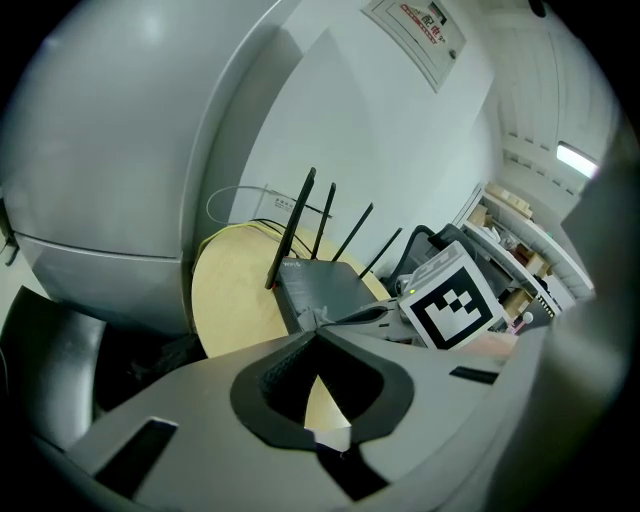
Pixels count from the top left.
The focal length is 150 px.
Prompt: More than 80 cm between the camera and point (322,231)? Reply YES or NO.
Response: NO

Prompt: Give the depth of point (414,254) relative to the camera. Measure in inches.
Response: I'd estimate 33.3 in.

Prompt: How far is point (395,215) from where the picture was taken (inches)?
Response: The depth is 31.2 in.

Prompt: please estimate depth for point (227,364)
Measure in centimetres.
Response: Looks like 5.7 cm.

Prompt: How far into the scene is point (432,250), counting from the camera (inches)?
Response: Estimated at 32.0 in.

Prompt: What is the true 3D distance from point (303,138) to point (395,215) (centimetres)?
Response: 63.1 cm

